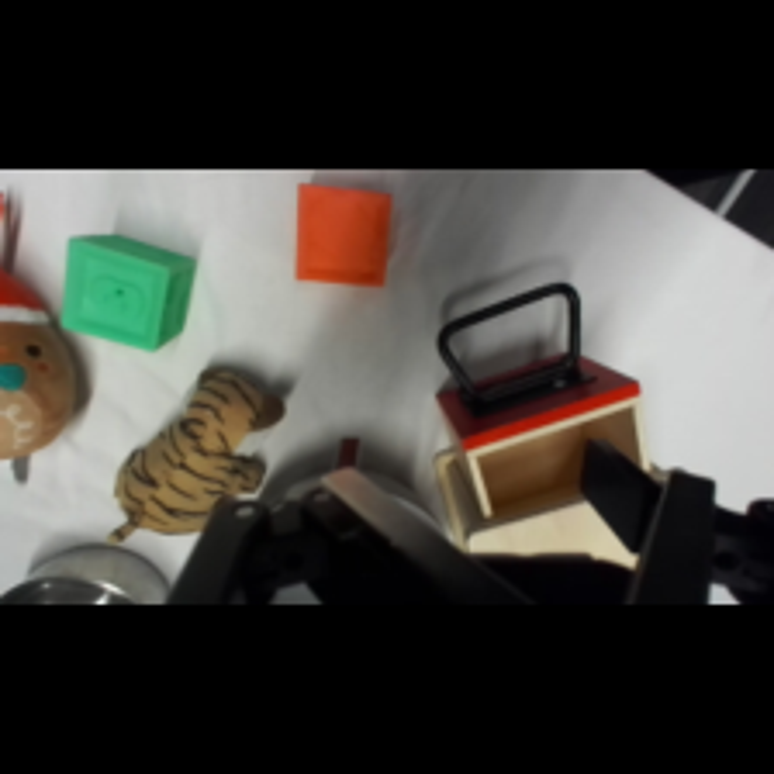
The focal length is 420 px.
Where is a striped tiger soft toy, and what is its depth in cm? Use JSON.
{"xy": [191, 447], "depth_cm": 28.3}
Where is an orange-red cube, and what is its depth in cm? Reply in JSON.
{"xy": [343, 233], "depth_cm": 25.4}
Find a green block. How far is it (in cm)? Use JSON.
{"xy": [126, 288], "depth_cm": 25.4}
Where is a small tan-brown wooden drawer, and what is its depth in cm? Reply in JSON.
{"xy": [537, 457], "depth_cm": 35.6}
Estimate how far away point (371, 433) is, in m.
0.357
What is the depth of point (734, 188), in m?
1.240
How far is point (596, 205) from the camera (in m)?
0.311
